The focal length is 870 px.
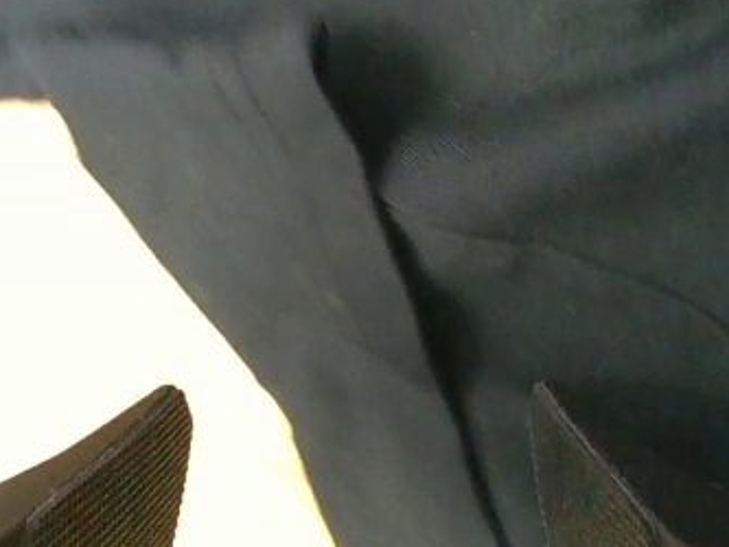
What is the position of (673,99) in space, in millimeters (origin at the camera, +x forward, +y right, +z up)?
(126, 45, 25)

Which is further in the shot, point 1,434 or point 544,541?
point 1,434

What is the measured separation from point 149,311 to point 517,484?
10.6cm

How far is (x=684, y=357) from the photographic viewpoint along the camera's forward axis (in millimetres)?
140

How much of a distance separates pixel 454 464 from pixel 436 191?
59 mm

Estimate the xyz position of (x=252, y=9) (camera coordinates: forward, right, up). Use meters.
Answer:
(0.168, -0.021, 0.051)

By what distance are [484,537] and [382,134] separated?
0.087m

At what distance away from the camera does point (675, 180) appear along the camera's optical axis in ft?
0.426

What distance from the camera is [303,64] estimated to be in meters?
0.158

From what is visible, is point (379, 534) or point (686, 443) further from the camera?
point (379, 534)

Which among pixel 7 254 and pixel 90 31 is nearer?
pixel 90 31

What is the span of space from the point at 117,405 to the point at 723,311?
0.178 m

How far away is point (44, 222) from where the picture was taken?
9.40 inches

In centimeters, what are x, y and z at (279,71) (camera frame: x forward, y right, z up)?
(16.3, -1.6, 3.8)

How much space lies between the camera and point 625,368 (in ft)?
0.482

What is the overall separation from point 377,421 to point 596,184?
0.077 metres

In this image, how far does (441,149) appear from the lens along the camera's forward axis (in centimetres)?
15.3

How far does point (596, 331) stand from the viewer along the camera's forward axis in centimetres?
14.8

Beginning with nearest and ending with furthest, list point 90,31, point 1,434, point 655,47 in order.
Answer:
point 655,47
point 90,31
point 1,434

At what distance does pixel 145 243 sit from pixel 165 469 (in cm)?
8.8

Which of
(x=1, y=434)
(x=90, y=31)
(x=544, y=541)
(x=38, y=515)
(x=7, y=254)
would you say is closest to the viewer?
(x=38, y=515)

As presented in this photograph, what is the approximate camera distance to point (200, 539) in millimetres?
252

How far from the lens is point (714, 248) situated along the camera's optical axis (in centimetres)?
13.0
